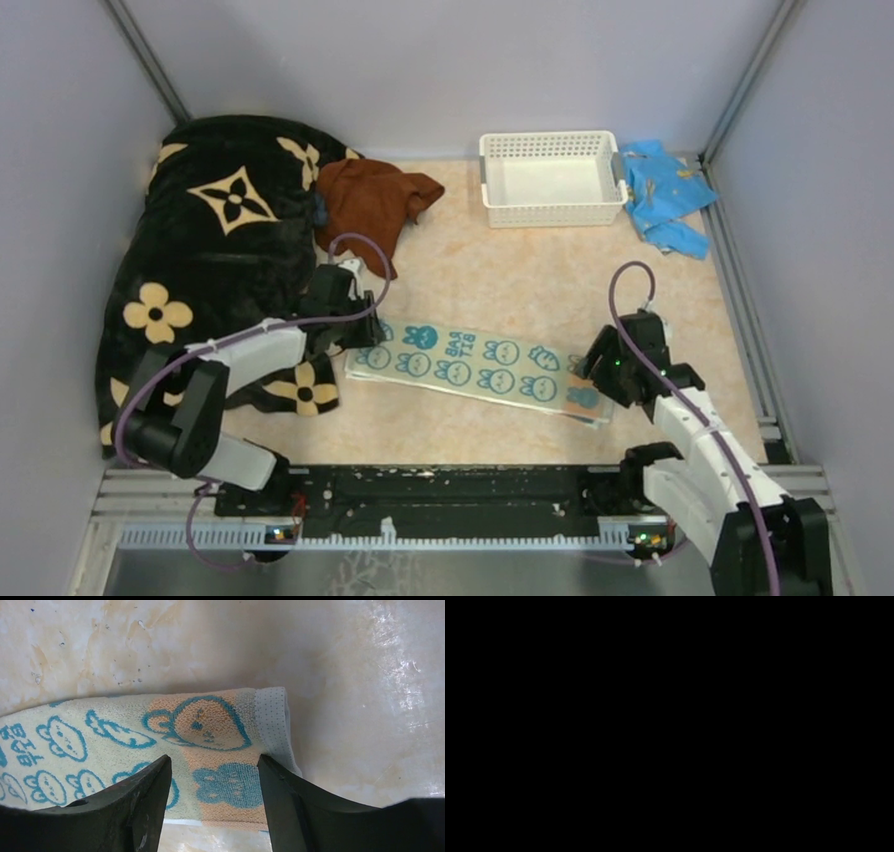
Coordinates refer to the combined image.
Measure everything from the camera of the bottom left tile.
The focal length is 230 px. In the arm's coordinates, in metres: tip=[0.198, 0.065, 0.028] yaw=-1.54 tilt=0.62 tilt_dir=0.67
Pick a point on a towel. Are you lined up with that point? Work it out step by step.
Towel: pixel (105, 736)
Going straight down, the gripper lands at: (221, 753)
Gap right in the image ≈ -0.102 m
Gap up in the image ≈ -0.003 m
Image right, in the arm's axes = (cos(yaw), sin(yaw)) = (cos(-1.54), sin(-1.54)) = (0.031, -1.000)
Image up, in the arm's axes = (-sin(yaw), cos(yaw)) = (1.000, 0.031)
Move = gap right × image right + gap up × image up = -0.102 × (0.031, -1.000) + (-0.003) × (1.000, 0.031) = (-0.006, 0.102) m
Goal = tip + move = (0.198, 0.065) + (-0.006, 0.102) = (0.192, 0.167) m
Distance to move = √((-0.006)² + 0.102²) = 0.102 m
Lined up (within 0.02 m)? 0.102 ≥ 0.02, so no
